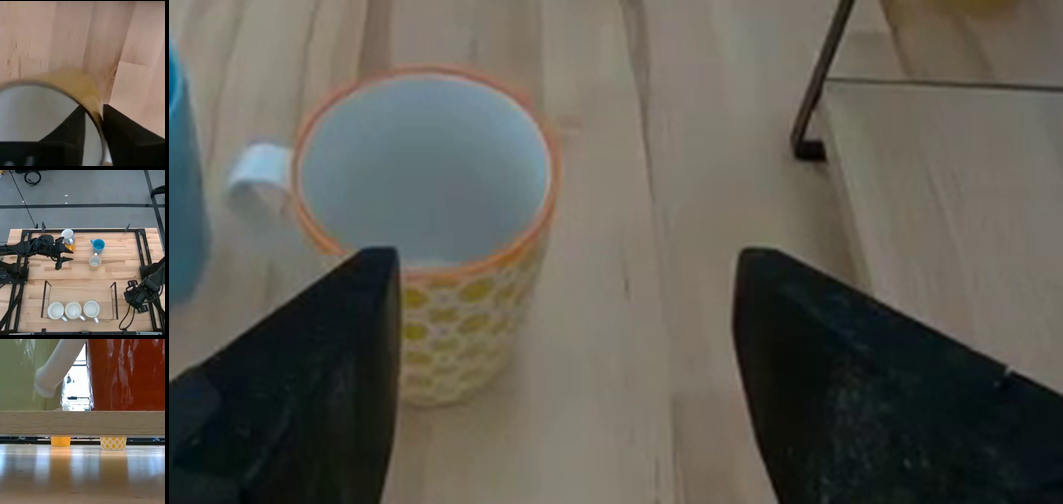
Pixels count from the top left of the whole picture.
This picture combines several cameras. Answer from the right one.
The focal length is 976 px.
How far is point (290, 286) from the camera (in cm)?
40.2
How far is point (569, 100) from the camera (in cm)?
47.7
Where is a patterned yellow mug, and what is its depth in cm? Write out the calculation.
Location: (425, 232)
Opposite edges: (365, 79), (516, 337)
Apparent size = sqrt((516 - 365)^2 + (337 - 79)^2) = 299 px
Real size: about 10.3 cm
Depth = focal length * real size / apparent size = 976 * 10.3 / 299 = 33.6 cm
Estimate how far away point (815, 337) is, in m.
0.086
